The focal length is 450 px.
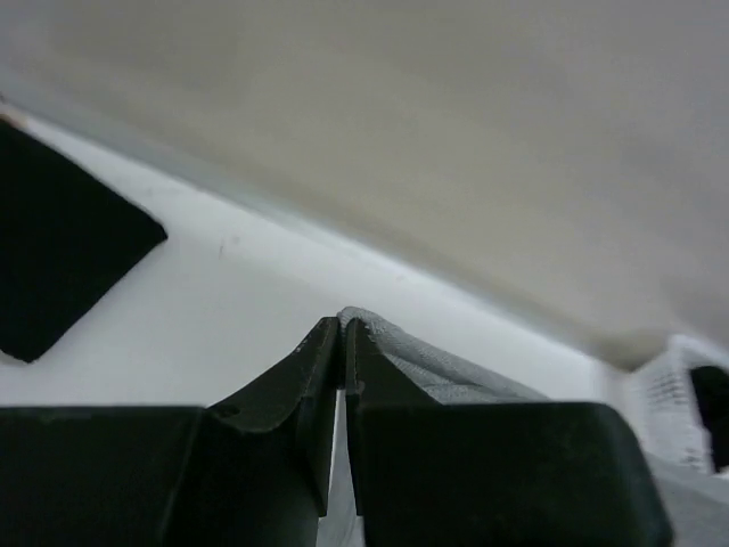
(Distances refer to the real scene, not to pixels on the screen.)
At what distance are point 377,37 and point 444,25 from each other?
2.29 inches

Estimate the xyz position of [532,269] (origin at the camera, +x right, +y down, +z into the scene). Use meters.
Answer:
(0.244, -0.014, 0.612)

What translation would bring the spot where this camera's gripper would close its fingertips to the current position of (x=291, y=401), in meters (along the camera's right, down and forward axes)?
(-0.007, 0.005, -0.070)

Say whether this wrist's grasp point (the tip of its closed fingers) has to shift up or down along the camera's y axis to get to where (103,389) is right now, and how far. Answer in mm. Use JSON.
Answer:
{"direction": "down", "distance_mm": 87}

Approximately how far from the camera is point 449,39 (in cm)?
38.3

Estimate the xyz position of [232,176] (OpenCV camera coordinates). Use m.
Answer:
(-0.148, -0.125, 0.534)

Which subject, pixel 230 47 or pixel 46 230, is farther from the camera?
pixel 46 230

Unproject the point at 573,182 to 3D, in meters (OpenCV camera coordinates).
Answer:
(0.241, -0.107, 0.489)

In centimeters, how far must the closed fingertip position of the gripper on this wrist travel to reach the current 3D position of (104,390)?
36.6

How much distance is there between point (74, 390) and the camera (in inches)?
15.97

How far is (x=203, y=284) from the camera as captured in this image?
0.524 metres

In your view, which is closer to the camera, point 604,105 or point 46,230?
point 604,105

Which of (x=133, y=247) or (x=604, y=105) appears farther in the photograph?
(x=133, y=247)

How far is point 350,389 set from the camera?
3.46 inches

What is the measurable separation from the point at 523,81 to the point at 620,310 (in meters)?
0.424

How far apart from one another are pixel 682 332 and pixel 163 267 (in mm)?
769

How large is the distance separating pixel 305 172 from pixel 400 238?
0.155m

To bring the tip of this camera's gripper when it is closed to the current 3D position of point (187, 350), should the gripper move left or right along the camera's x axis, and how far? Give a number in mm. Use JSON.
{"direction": "left", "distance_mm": 176}

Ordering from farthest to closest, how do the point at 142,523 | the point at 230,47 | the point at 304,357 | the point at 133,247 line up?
the point at 133,247 → the point at 230,47 → the point at 304,357 → the point at 142,523

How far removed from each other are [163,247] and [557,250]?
493 mm

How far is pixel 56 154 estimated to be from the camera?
1.657ft

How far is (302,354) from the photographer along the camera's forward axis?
0.355ft

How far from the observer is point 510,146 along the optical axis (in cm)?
46.1

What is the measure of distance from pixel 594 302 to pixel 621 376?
194mm

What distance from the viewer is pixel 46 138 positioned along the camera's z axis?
1.661 ft

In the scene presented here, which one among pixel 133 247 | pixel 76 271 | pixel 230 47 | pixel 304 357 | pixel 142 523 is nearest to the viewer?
pixel 142 523

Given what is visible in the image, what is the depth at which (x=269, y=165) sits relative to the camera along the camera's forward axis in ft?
1.691
